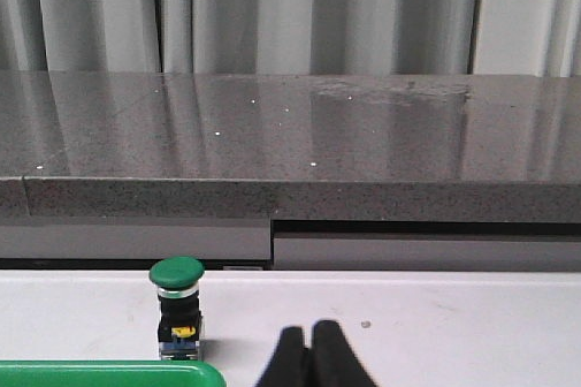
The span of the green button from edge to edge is 3.7 cm.
